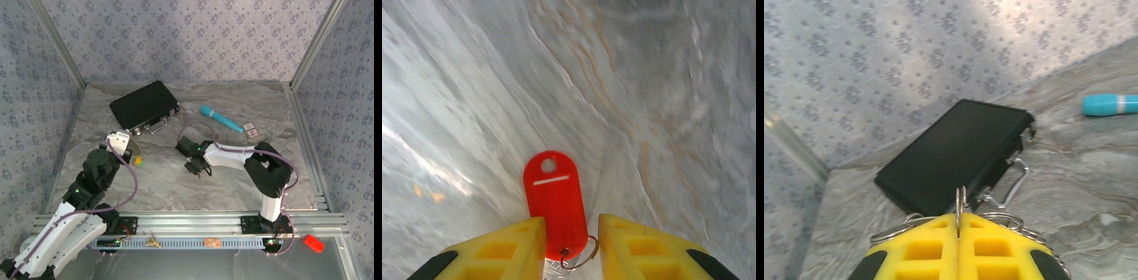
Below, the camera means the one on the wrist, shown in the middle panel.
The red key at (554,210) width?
0.9 in.
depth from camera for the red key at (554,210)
3.7 in.
